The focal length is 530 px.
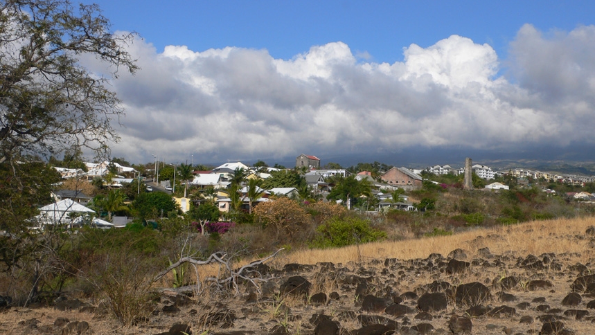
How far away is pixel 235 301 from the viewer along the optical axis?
8247mm

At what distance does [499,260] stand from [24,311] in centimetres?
849

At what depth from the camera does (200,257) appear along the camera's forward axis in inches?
423

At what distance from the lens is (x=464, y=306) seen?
693 centimetres

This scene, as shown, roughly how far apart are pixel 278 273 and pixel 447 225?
3215cm

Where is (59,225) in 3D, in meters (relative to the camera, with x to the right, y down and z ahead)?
(-4.04, 0.98, 9.00)

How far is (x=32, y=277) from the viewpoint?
9.21m

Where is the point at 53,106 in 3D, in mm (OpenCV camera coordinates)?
(-3912, -982, 8514)

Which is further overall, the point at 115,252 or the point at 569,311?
the point at 115,252

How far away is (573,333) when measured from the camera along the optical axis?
5.47 meters

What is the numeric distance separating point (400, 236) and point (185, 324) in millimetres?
26823

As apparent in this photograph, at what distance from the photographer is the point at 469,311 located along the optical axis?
6.57m

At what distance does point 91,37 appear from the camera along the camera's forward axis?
932 centimetres

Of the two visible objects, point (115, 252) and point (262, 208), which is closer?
point (115, 252)

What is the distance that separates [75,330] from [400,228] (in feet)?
107

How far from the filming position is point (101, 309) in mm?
7360

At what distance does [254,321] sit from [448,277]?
393 cm

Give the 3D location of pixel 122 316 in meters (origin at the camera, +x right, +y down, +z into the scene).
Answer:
(-2.25, 1.92, 6.80)

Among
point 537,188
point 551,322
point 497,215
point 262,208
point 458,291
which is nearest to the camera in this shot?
point 551,322

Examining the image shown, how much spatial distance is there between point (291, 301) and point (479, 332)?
2.87m

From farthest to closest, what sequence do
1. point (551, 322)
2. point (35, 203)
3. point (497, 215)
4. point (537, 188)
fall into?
1. point (537, 188)
2. point (497, 215)
3. point (35, 203)
4. point (551, 322)

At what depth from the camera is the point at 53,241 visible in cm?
887
